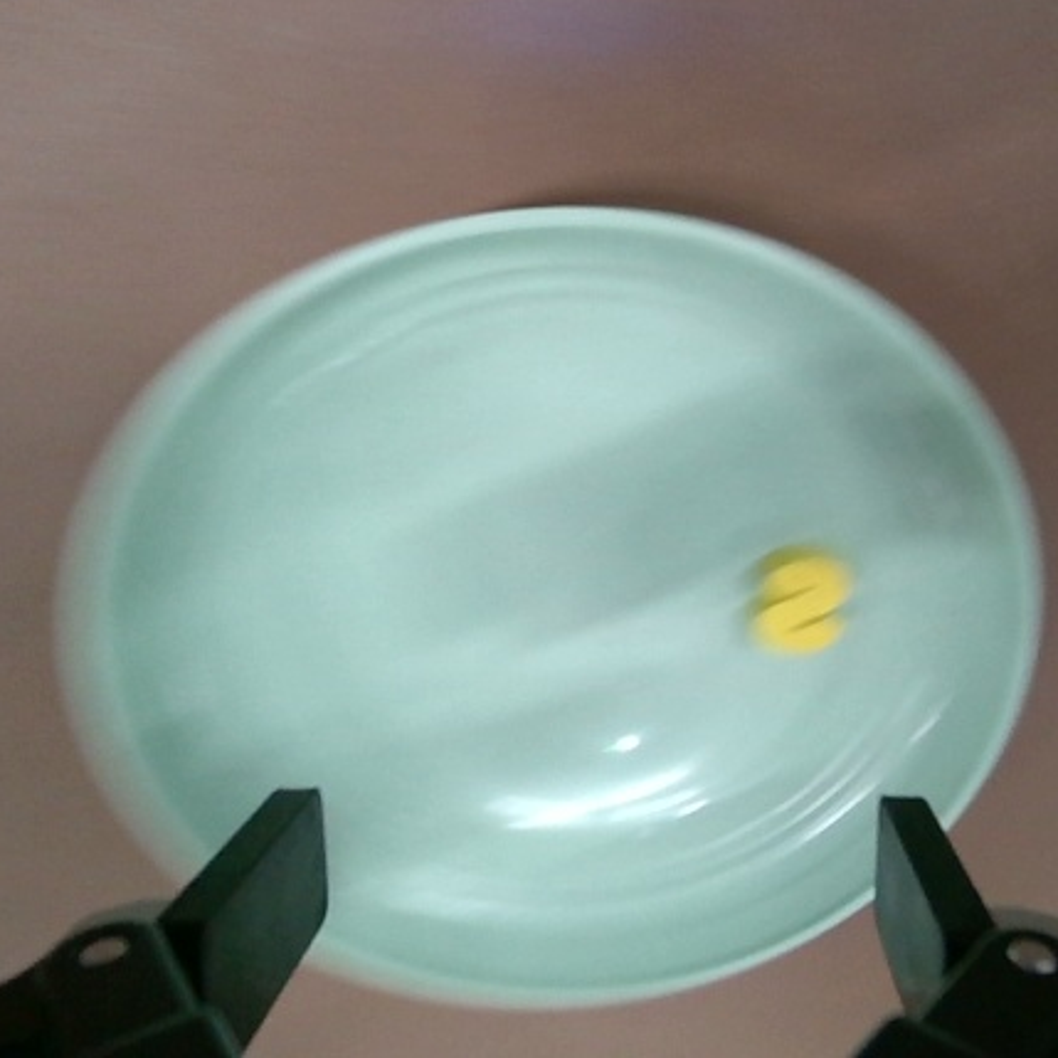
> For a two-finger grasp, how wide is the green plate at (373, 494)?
About 21.5 centimetres across.
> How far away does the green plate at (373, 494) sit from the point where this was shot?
About 20.1 centimetres from the camera.
